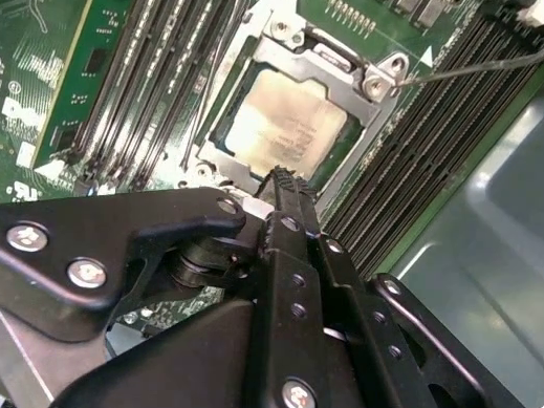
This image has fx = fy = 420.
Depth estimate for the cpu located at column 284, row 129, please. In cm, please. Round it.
18 cm
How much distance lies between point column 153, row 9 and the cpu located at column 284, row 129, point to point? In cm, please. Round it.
7 cm
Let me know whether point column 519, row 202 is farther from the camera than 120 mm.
Yep
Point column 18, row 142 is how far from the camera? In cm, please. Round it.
18 cm
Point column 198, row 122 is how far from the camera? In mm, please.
183 mm
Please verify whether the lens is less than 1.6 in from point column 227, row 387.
Nope
